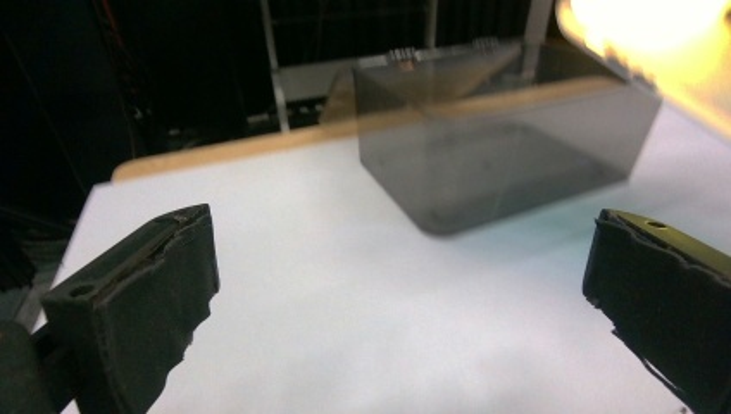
What is the depth value of pixel (304,226)? I need it in centimetres. Format: JSON -> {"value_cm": 30.9}
Where along the depth axis is pixel (435,107), counting from the camera? I need it in centimetres. Format: JSON -> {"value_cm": 42.4}
Between pixel (183,95) and pixel (374,76), which is nearer the lens? Format: JSON -> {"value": "pixel (374,76)"}
Hey, which is nearer the camera, pixel (371,128) or pixel (357,304)? Format: JSON -> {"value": "pixel (357,304)"}
Estimate depth: pixel (445,56). I need it in centimetres. Format: JSON -> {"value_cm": 39.7}
